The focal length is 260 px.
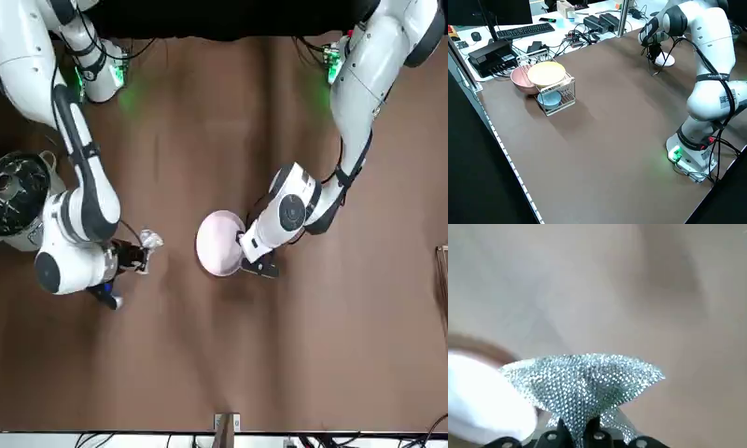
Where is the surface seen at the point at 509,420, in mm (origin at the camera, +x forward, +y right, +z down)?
(381, -130, 125)

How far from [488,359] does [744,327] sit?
0.28 metres

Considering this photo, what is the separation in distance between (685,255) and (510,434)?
0.36 meters

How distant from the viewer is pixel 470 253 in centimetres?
22.6

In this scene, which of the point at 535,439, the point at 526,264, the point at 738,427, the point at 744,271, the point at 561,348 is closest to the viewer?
the point at 535,439

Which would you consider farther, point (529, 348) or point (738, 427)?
point (738, 427)

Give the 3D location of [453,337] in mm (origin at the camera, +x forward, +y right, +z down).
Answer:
(295, -168, 2)

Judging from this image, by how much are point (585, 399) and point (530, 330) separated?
169 millimetres

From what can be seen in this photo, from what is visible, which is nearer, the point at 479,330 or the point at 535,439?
the point at 535,439

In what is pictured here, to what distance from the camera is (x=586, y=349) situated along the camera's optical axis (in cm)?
27.7

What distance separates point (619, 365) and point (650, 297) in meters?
0.12

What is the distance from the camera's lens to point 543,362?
131 millimetres

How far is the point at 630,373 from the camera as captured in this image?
12.9 cm

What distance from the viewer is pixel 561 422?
12.5cm

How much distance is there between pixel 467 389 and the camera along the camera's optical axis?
351mm

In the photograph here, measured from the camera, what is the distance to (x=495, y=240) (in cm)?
21.6

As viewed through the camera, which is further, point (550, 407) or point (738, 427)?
point (738, 427)

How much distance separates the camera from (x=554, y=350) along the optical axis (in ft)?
0.93

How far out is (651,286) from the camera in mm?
222

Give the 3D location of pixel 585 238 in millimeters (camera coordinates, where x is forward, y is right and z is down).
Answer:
(204, -10, -80)

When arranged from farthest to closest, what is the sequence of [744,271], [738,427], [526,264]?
[738,427], [526,264], [744,271]

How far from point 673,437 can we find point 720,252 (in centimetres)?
25.5

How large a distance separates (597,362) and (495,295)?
0.17m
